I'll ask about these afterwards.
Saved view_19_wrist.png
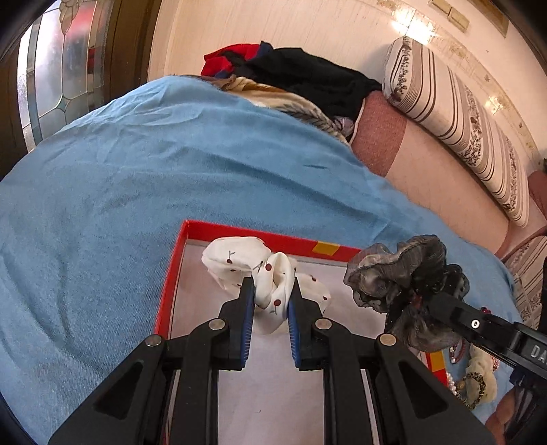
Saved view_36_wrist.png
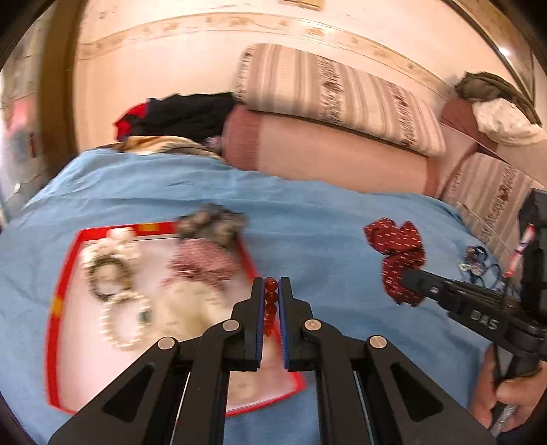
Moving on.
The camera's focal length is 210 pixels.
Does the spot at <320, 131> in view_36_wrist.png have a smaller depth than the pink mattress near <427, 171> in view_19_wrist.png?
No
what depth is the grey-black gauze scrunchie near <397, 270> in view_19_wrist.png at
About 12.7 cm
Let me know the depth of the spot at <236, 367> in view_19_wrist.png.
About 6.4 cm
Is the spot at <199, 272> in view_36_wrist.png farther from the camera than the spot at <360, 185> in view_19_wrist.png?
No
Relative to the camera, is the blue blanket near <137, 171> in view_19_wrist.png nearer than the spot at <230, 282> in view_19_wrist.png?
No
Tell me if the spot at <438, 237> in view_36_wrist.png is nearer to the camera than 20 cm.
No
